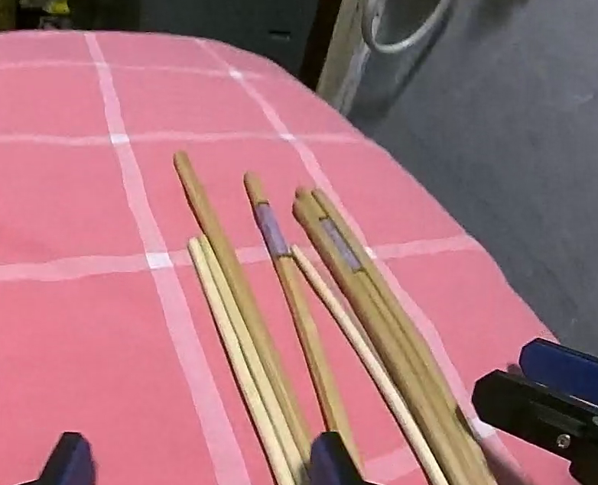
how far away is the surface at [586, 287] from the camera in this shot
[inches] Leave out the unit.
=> 25.1
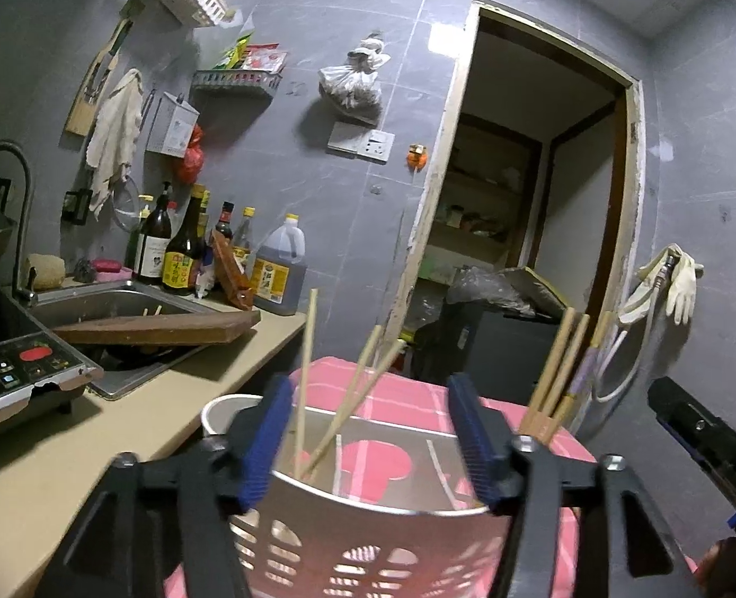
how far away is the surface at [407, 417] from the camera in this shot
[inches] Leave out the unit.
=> 16.7
